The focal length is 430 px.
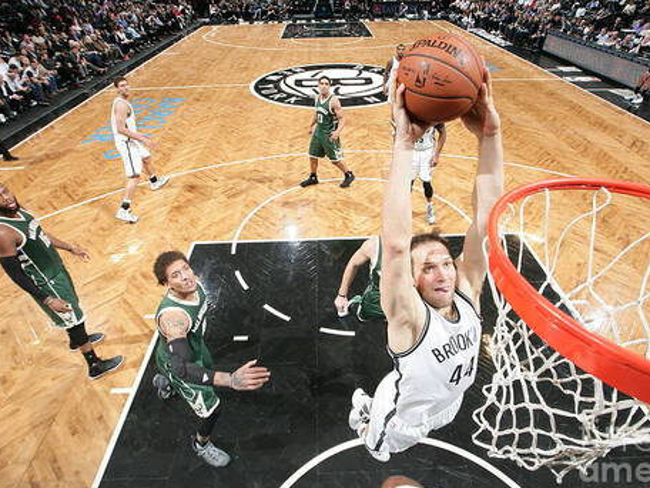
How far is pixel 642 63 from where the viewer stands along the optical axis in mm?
10771

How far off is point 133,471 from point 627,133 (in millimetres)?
10130

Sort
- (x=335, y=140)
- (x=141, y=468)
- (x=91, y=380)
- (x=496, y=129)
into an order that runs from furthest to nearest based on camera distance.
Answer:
1. (x=335, y=140)
2. (x=91, y=380)
3. (x=141, y=468)
4. (x=496, y=129)

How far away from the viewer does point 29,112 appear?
10311 millimetres

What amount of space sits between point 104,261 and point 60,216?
162 cm

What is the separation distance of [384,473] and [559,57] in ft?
52.2

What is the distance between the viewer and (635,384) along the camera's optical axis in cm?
140

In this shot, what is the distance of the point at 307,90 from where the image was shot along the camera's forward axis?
11.4m

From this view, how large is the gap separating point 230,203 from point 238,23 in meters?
20.4

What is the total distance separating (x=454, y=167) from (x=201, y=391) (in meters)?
5.82

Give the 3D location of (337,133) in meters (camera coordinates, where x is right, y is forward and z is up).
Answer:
(0.17, 6.02, 1.58)

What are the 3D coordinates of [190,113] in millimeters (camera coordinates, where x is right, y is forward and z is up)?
(-3234, 10159, 3142)

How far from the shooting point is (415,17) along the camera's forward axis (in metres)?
23.8

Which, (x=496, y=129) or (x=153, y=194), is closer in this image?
(x=496, y=129)

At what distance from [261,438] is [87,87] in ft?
41.2

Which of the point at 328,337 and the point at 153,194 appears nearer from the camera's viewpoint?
the point at 328,337

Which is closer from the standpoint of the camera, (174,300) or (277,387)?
(174,300)

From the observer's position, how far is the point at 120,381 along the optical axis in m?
3.80

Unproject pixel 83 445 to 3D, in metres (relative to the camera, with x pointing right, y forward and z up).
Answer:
(-1.84, 3.31, -1.53)

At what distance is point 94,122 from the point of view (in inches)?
389

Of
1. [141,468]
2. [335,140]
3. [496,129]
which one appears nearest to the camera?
[496,129]

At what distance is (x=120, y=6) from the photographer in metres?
19.2

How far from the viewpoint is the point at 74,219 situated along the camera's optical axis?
617cm
